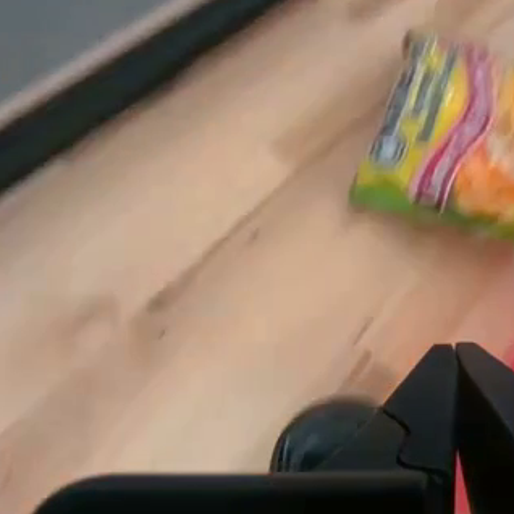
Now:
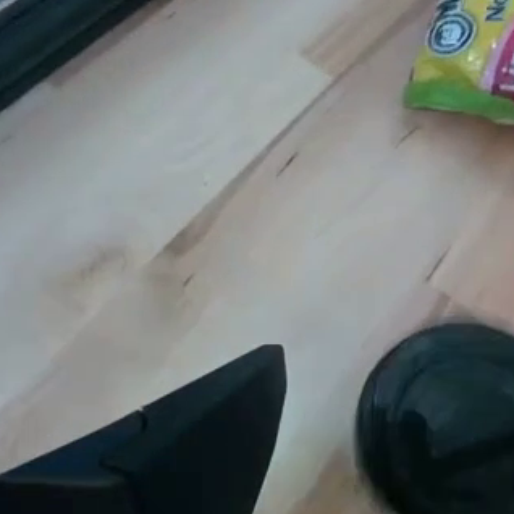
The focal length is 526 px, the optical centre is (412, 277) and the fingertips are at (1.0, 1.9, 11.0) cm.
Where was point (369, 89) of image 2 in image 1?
[323, 182]
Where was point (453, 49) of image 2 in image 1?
[388, 162]
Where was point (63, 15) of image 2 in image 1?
[81, 104]
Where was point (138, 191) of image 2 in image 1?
[128, 256]
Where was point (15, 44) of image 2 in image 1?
[39, 130]
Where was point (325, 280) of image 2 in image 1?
[274, 339]
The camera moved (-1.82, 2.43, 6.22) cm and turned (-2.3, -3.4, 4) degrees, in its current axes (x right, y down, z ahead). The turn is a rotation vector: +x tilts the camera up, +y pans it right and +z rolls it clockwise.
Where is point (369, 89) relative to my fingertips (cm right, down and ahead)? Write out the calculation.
In image 1: (323, 182)
Lens distortion: small
Corrected for the turn = (323, 182) rotated by (2.3, 3.4, -4) degrees = (347, 166)
Parallax in y = 166 − 89 = 77 px
Pixels from centre = 166 − 277 = -111 px
Depth = (focal length × move down − pixels from centre × move ahead) ÷ parallax = (526 × 2.43 − (-111) × 6.22) ÷ 77 = (1278.18 − (-690.42)) ÷ 77 = 1968.6 ÷ 77 = 25.6 cm
Right of the camera = (x − centre x) × depth ÷ focal length = (369 − 412) × 25.6 ÷ 526 = -2.1 cm
Down from the camera = (y − centre y) × depth ÷ focal length = (89 − 277) × 25.6 ÷ 526 = -9.1 cm
Offset = (right, down, depth) − fingertips = (-2.1, -9.1, 25.6) − (1.0, 1.9, 11.0) = (-3.1, -11.0, 14.6) cm
Between the fingers? no
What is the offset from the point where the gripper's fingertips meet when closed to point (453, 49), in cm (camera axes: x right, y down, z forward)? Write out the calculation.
In image 1: (388, 162)
Lens distortion: small
Corrected for the turn = (388, 162) rotated by (2.3, 3.4, -4) degrees = (410, 141)
Parallax in y = 141 − 49 = 92 px
Pixels from centre = 141 − 277 = -136 px
Depth = (focal length × move down − pixels from centre × move ahead) ÷ parallax = (526 × 2.43 − (-136) × 6.22) ÷ 92 = (1278.18 − (-845.92)) ÷ 92 = 2124.1 ÷ 92 = 23.1 cm
Right of the camera = (x − centre x) × depth ÷ focal length = (453 − 412) × 23.1 ÷ 526 = 1.8 cm
Down from the camera = (y − centre y) × depth ÷ focal length = (49 − 277) × 23.1 ÷ 526 = -10.0 cm
Offset = (right, down, depth) − fingertips = (1.8, -10.0, 23.1) − (1.0, 1.9, 11.0) = (0.8, -11.9, 12.1) cm
Between the fingers? no
